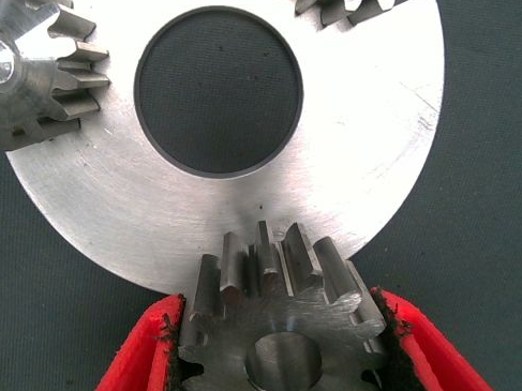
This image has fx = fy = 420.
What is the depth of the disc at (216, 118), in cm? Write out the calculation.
Actual span ≈ 11.1 cm
Opposite edges: (84, 118), (437, 118)
Span in pixels = 437 - 84 = 353 px
Distance = focal length * actual span / span in pixels = 420 * 11.1 / 353 = 13.2 cm
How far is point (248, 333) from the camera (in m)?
0.079
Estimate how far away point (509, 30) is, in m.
0.130
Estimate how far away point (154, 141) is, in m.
0.134
